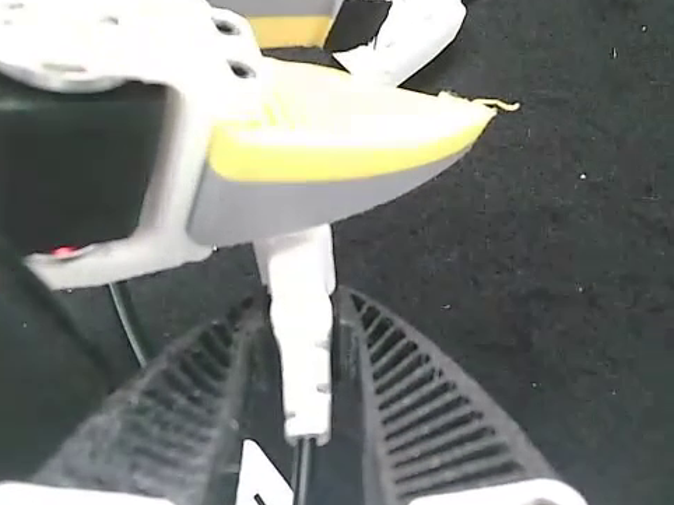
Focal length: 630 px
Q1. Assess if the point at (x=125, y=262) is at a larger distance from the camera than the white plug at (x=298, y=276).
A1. No.

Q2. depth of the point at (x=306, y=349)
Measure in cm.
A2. About 11.3 cm.

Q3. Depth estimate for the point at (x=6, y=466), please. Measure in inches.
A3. About 7.8 in.

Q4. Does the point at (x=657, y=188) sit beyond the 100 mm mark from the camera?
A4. Yes.

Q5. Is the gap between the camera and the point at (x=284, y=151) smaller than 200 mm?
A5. Yes.

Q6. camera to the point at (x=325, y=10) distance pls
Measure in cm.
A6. About 12.9 cm.

